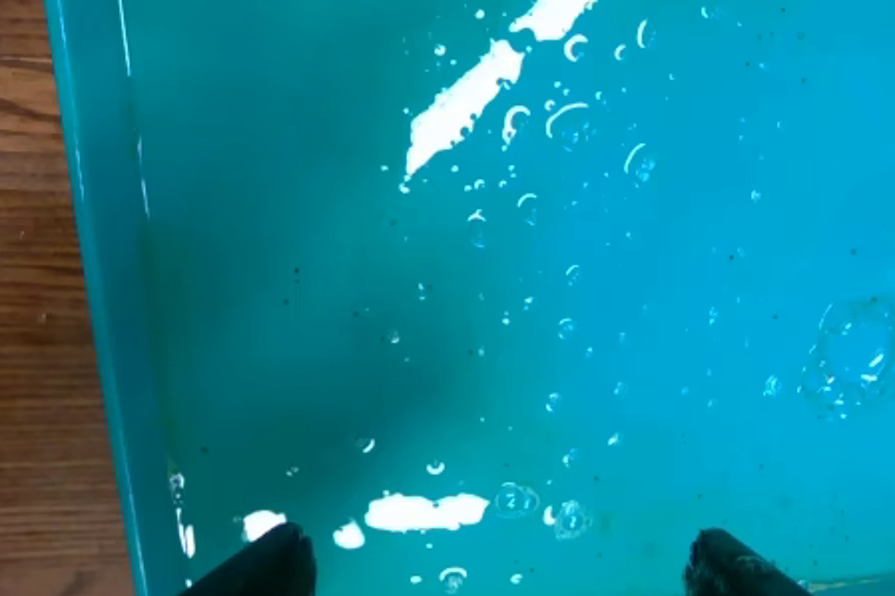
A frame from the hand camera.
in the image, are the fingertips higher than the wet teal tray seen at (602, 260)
No

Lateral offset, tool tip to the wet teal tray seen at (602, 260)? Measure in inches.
Right: 1.4in

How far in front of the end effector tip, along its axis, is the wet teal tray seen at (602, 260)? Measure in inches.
Approx. 5.4in

